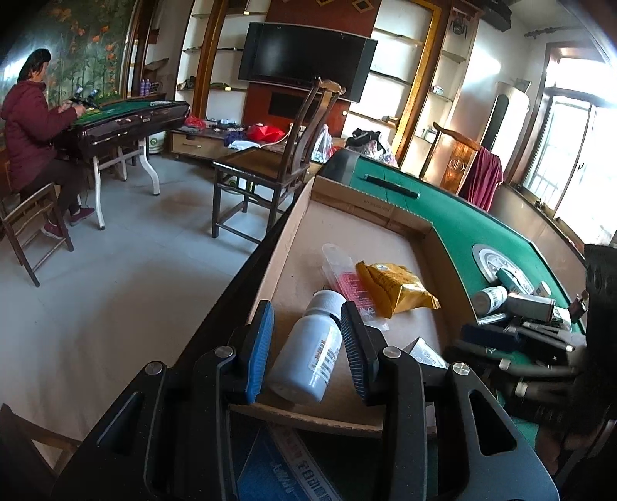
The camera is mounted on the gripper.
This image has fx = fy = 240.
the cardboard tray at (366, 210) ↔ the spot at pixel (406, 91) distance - 2.18 m
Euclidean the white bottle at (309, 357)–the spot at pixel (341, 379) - 0.06 m
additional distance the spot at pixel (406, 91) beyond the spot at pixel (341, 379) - 1.57 m
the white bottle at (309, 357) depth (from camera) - 0.12 m
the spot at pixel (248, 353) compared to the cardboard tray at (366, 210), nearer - the spot at pixel (248, 353)
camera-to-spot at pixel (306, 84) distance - 1.80 m
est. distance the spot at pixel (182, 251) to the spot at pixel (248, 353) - 1.35 m
